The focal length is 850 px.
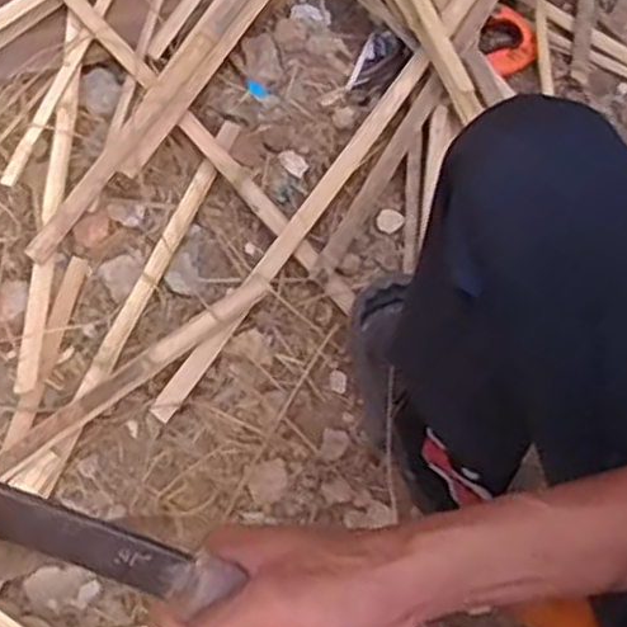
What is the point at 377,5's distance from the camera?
1042mm

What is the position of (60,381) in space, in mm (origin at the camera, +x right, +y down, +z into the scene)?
(-288, 75, 953)

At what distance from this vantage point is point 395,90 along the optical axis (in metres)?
1.021

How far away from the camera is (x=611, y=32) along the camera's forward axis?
1109 mm

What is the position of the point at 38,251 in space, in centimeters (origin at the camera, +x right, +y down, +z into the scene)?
(-30.9, -7.0, 92.5)

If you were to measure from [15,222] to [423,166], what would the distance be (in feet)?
1.674

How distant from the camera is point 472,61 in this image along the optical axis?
3.370 ft

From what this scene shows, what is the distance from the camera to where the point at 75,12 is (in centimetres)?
100.1

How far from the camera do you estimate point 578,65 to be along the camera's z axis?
43.27 inches

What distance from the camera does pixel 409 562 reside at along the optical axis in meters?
0.422

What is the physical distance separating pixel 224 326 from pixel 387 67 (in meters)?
0.411

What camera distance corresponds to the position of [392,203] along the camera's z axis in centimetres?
102.7

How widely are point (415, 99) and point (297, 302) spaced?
29.4cm

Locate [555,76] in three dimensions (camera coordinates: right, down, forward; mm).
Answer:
(311, -309, 1098)

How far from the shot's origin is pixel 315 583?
0.405 metres

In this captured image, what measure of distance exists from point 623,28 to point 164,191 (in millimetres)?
638
